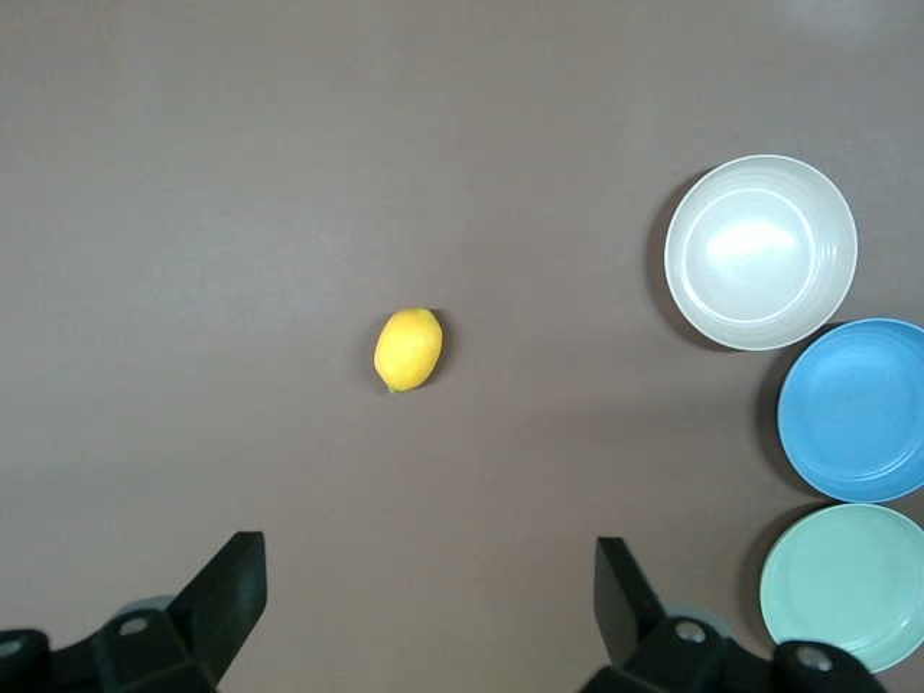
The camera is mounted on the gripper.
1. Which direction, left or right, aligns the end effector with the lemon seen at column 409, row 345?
Left
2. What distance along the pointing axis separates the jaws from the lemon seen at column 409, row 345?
38.7 centimetres
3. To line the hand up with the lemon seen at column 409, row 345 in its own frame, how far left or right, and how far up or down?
Left 4.6 centimetres and up 3.5 centimetres
